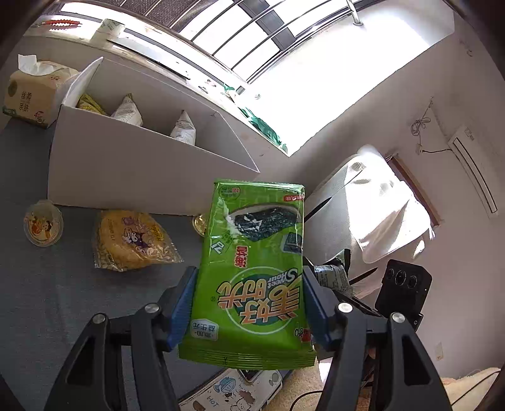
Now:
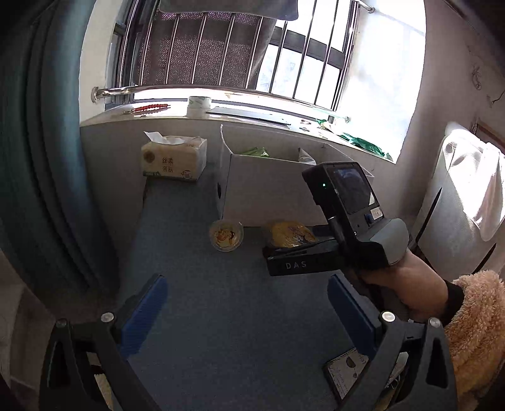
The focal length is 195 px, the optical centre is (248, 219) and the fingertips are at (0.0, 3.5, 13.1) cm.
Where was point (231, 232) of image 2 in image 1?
[48, 222]
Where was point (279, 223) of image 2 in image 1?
[112, 212]
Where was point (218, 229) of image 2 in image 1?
[32, 218]
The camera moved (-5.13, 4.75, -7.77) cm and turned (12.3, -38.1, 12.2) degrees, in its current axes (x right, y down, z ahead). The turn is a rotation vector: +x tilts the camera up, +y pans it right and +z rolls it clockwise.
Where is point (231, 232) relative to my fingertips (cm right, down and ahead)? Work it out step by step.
Match in image 1: (48, 222)
Lens distortion: too large to triangulate
Depth: about 26.4 cm
Right of the camera = (x - centre x) * depth / focal length = (231 - 248) * 26.4 / 195 = -2.3 cm
Down from the camera = (y - centre y) * depth / focal length = (232 - 219) * 26.4 / 195 = 1.8 cm
From the fingertips = (right, down, depth) - fingertips = (-2.3, 1.8, 26.4) - (0.0, 3.5, 13.1) = (-2.3, -1.7, 13.3) cm
Would closing now pinch that exact spot? no
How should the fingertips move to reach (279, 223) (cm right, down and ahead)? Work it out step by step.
Match in image 1: (112, 212)
Lens distortion: significant, but it mostly cancels in the depth
With the camera's turn undone = (112, 212) rotated by (-12.3, 38.1, -12.2) degrees = (263, 265)
Disparity in y = 265 - 223 = 42 px
Pixels from centre = 265 - 219 = 46 px
Depth = (focal length * move down - pixels from centre * move ahead) / disparity = (195 * 4.75 - 46 * (-7.77)) / 42 = (926.25 - (-357.42)) / 42 = 1283.67 / 42 = 30.6 cm
Right of the camera = (x - centre x) * depth / focal length = (279 - 248) * 30.6 / 195 = 4.9 cm
Down from the camera = (y - centre y) * depth / focal length = (223 - 219) * 30.6 / 195 = 0.6 cm
From the fingertips = (right, down, depth) - fingertips = (4.9, 0.6, 30.6) - (0.0, 3.5, 13.1) = (4.9, -2.9, 17.5) cm
Would closing now pinch that exact spot? no
